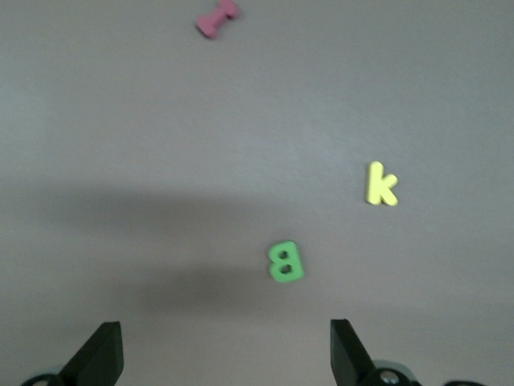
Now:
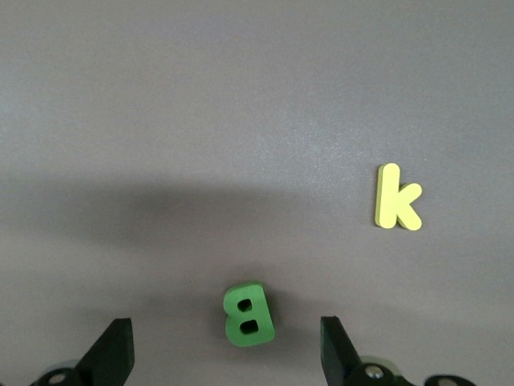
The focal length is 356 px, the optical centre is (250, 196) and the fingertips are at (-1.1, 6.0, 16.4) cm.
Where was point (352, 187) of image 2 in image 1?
[351, 177]
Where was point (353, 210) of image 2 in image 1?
[351, 192]
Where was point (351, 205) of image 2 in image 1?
[350, 189]
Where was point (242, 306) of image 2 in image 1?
[281, 255]
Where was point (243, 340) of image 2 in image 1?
[282, 278]
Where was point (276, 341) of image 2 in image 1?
[303, 279]
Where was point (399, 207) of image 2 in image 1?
[382, 191]
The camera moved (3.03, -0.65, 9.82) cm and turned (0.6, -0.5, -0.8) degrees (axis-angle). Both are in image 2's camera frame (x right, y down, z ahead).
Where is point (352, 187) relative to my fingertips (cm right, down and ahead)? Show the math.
Match in image 1: (351, 177)
Lens distortion: small
With the camera's turn undone = (351, 177) rotated by (-0.6, 0.5, 0.8) degrees = (355, 182)
Disparity in y = 182 − 187 = -5 px, too small to triangulate
Estimated depth ≈ 18.7 cm
Right of the camera = (x − centre x) × depth / focal length = (352 − 250) × 18.7 / 356 = 5.4 cm
Down from the camera = (y − centre y) × depth / focal length = (187 − 196) × 18.7 / 356 = -0.5 cm
From the fingertips = (right, down, depth) − fingertips = (5.4, -0.5, 18.7) − (-1.1, 6.0, 16.4) = (6.5, -6.5, 2.3) cm
Would closing now pinch that exact spot? no
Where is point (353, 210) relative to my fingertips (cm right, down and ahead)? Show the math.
Match in image 1: (351, 192)
Lens distortion: small
With the camera's turn undone = (351, 192) rotated by (-0.6, 0.5, 0.8) degrees = (354, 197)
Disparity in y = 197 − 210 = -13 px
Pixels from centre = 197 − 196 = 1 px
Depth = (focal length × move down − pixels from centre × move ahead) / disparity = (356 × (-0.65) − 1 × 9.82) / (-13) = (-231.4 − 9.82) / (-13) = -241.22 / (-13) = 18.6 cm
Right of the camera = (x − centre x) × depth / focal length = (353 − 250) × 18.6 / 356 = 5.4 cm
Down from the camera = (y − centre y) × depth / focal length = (210 − 196) × 18.6 / 356 = 0.7 cm
From the fingertips = (right, down, depth) − fingertips = (5.4, 0.7, 18.6) − (-1.1, 6.0, 16.4) = (6.5, -5.3, 2.2) cm
Would closing now pinch that exact spot? no
